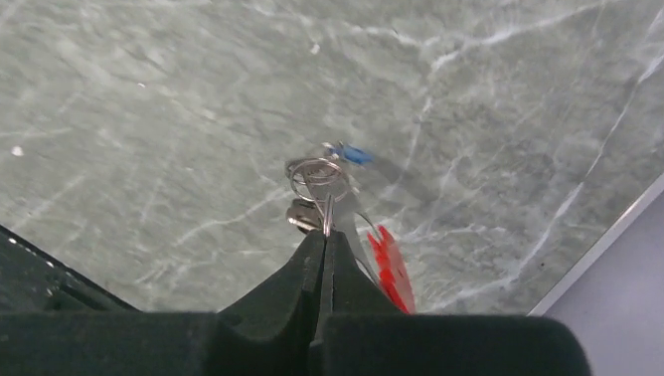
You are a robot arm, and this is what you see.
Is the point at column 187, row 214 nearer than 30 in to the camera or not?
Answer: yes
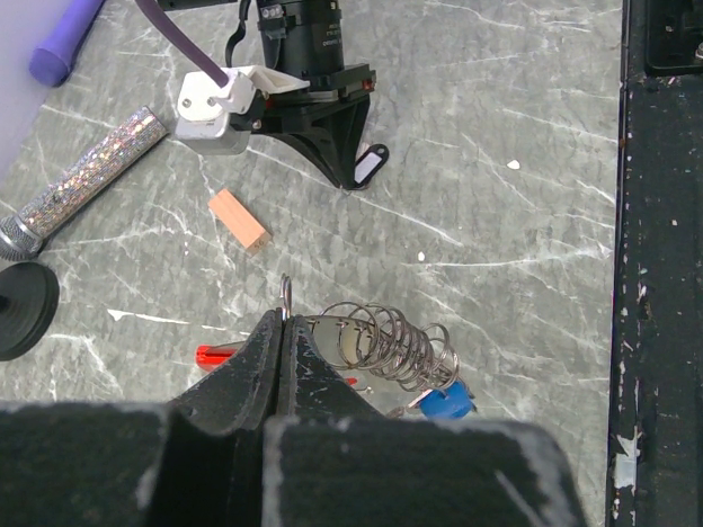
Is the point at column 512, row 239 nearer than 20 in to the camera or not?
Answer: yes
